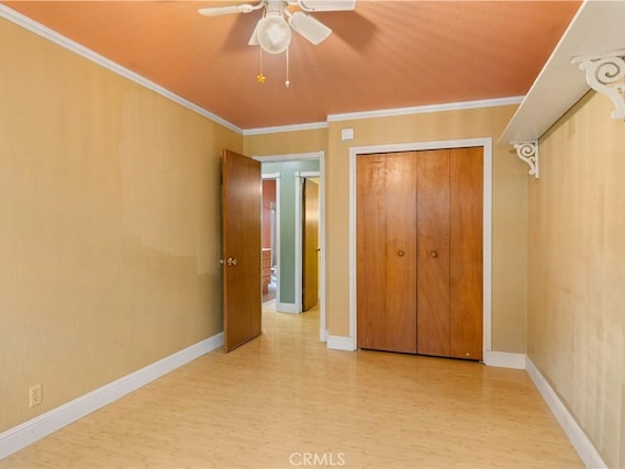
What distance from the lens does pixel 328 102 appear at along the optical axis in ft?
11.0

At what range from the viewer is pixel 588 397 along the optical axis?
1.94 meters

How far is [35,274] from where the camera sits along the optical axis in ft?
6.69

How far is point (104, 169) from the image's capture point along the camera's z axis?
2.49 metres

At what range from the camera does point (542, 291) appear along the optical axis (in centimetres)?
283

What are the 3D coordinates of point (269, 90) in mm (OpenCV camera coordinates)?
(-354, -1180, 3035)

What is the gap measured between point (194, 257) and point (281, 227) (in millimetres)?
2204

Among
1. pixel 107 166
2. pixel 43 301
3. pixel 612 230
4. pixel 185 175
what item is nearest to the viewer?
pixel 612 230

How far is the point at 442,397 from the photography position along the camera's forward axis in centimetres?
272

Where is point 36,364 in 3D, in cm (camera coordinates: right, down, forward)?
(-156, 73, 205)

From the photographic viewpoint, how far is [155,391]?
2.72 meters

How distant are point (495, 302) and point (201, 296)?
2.71 m

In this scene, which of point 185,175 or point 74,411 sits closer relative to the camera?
point 74,411

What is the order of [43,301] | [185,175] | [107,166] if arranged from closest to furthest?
1. [43,301]
2. [107,166]
3. [185,175]

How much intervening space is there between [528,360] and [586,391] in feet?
4.35

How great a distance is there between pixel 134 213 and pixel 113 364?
1083 mm

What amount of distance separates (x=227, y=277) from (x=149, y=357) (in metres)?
0.99

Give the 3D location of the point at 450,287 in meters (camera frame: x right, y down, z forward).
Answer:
(1.28, 0.49, 3.49)

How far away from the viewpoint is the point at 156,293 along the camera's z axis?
2970 mm

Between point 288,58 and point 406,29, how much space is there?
0.79 m

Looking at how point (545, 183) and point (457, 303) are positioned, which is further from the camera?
point (457, 303)

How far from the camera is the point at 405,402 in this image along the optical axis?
262cm

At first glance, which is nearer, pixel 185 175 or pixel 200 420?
pixel 200 420
